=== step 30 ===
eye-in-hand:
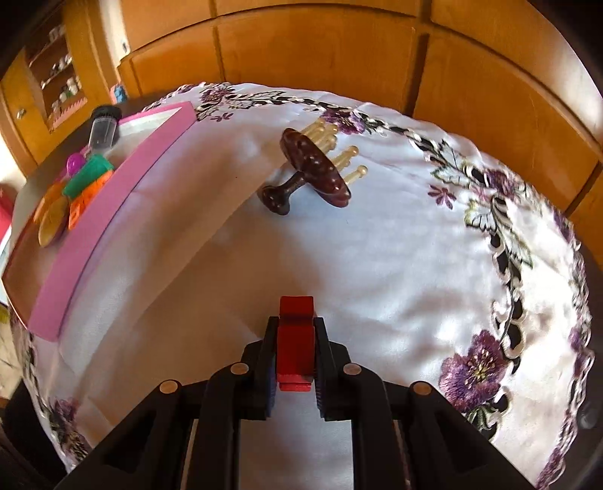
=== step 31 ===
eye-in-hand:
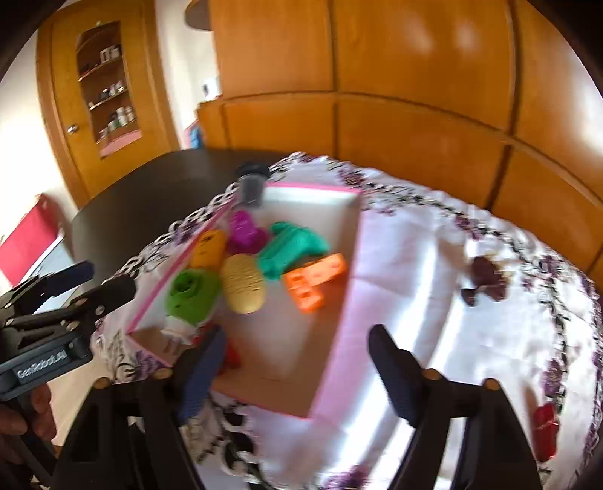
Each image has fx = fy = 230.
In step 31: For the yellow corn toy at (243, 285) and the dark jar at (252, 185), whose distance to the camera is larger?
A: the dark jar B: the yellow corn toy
A: the dark jar
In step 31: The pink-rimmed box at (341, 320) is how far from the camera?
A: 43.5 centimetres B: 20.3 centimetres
B: 20.3 centimetres
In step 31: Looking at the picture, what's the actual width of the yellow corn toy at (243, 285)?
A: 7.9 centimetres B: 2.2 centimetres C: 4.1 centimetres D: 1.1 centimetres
C: 4.1 centimetres
